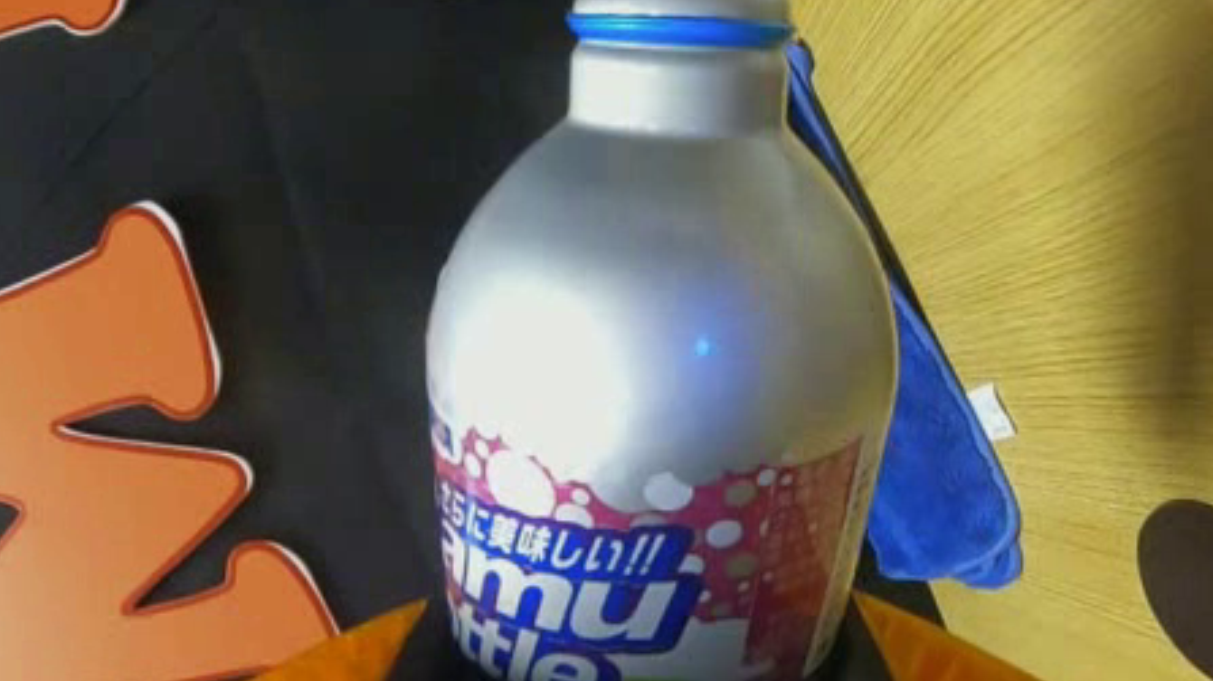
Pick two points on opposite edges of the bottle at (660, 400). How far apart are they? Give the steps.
Actual size ≈ 5.5 cm
Edge pixels: (430, 400), (891, 400)
Size in the image = 891 - 430 = 461 px
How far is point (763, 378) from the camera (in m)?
0.089
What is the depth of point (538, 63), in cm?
58.1
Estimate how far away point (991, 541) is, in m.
0.391
